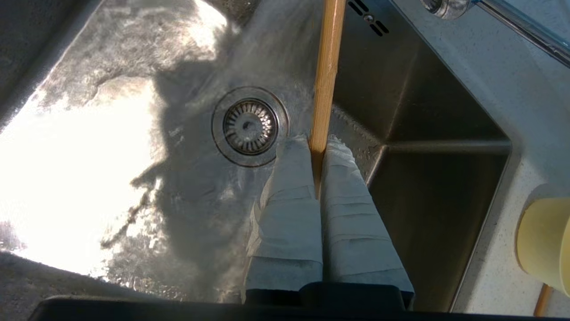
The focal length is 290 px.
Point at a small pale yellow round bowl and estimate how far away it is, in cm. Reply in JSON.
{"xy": [543, 243], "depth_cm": 32.1}
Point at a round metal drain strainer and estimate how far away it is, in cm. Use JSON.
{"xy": [250, 125], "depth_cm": 41.9}
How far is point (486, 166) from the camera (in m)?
0.365
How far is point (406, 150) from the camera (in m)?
0.475
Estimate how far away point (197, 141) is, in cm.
38.7
